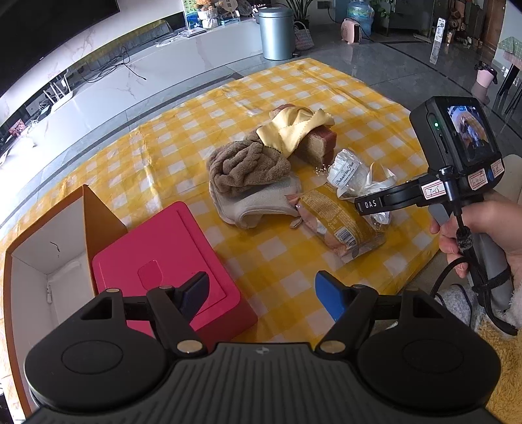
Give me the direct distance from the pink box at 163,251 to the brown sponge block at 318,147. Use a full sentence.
The estimated distance from the brown sponge block at 318,147 to the pink box at 163,251 is 9.8 in.
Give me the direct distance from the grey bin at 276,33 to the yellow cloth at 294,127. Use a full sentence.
The estimated distance from the yellow cloth at 294,127 to the grey bin at 276,33 is 58.8 in.
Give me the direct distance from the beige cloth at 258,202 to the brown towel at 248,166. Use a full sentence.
The estimated distance from the brown towel at 248,166 to the beige cloth at 258,202 is 1.9 in.
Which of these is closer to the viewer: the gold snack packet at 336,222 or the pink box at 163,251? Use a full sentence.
For the gold snack packet at 336,222 versus the pink box at 163,251, closer to the camera is the pink box.
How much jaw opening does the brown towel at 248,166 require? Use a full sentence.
The true width of the brown towel at 248,166 is 4.1 in.
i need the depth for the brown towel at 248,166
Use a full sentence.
In this image, the depth of the brown towel at 248,166 is roughly 12.3 in.
